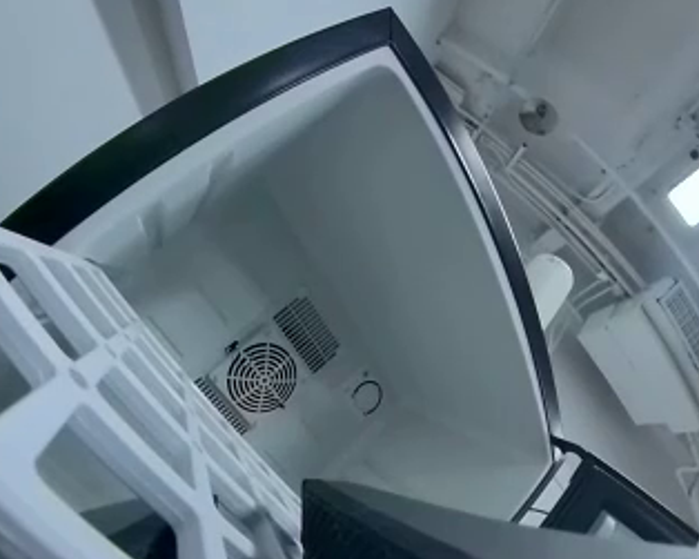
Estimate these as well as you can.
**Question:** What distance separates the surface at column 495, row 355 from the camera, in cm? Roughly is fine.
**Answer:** I'd estimate 27cm.

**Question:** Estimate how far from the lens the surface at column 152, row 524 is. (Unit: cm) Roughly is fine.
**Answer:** Around 5cm.

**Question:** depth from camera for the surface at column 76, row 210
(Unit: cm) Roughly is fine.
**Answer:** 10cm, roughly.

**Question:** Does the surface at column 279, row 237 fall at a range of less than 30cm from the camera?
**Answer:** nope

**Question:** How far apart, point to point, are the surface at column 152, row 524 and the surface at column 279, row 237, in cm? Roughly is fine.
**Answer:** Roughly 32cm.

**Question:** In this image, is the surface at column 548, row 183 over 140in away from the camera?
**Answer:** nope

